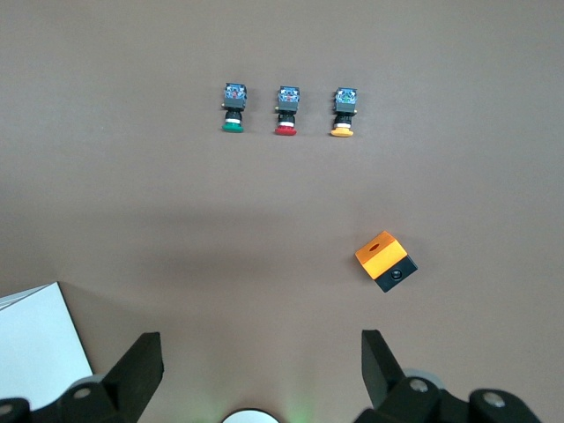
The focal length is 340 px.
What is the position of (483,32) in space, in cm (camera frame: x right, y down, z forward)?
(34.1, -30.9, 57.7)

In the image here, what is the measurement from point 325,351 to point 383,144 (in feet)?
1.371

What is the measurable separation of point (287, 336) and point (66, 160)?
54.0 cm

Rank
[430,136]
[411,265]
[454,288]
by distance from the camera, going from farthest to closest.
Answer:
[454,288] > [430,136] > [411,265]

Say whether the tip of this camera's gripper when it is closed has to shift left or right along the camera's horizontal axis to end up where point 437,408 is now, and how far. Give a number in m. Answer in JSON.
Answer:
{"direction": "right", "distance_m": 0.055}

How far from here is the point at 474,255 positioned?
64.0 cm

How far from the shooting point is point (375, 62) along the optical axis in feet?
1.941

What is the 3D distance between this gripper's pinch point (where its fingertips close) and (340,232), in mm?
492

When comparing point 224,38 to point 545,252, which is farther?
point 545,252

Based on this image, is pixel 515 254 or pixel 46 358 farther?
pixel 515 254

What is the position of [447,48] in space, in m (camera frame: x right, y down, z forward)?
(0.282, -0.285, 0.584)

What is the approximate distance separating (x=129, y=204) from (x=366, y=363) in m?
0.606

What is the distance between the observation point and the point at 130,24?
593 mm

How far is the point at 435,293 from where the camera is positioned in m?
0.654

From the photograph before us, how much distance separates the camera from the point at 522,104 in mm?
594

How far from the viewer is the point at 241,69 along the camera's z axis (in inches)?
23.62

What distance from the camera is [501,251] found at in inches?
25.08

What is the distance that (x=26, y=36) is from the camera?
60.0cm

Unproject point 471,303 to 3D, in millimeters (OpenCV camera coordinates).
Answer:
(362, 176, 655)

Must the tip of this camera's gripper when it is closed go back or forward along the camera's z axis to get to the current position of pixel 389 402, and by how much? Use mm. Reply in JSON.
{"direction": "back", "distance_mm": 64}

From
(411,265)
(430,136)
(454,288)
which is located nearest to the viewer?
(411,265)

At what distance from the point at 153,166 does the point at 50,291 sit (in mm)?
310

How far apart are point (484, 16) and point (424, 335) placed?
0.587 metres

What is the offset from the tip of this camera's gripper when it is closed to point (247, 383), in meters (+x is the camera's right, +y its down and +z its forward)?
(-0.065, 0.292, 0.534)

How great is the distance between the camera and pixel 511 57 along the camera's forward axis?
58.2 centimetres

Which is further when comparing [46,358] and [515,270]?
[515,270]

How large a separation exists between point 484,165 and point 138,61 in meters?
0.648
